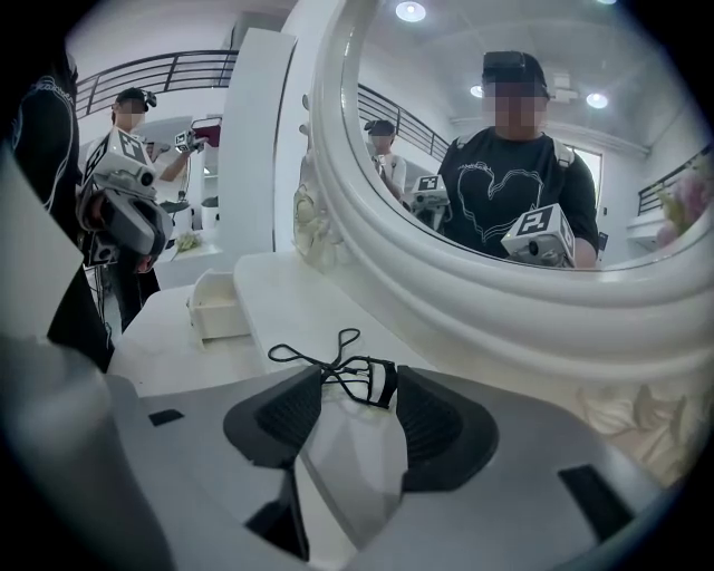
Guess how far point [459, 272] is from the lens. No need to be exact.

9 centimetres

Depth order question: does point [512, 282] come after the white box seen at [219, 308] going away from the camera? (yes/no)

no

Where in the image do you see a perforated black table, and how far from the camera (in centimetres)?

not visible

